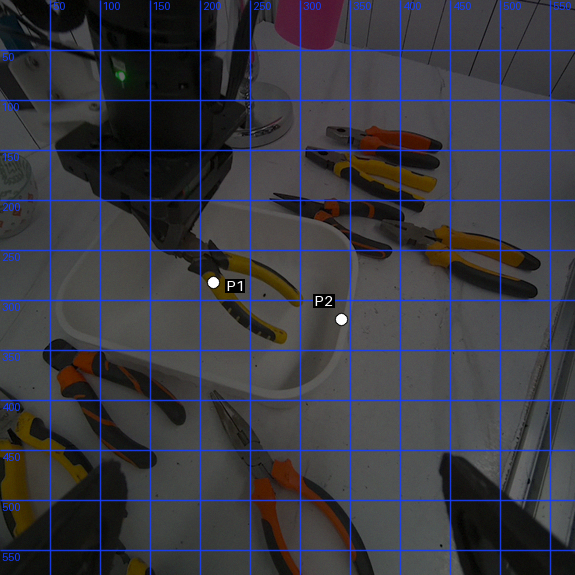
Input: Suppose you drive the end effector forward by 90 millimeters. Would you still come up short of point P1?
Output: yes
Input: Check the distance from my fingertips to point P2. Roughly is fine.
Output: 160 millimeters
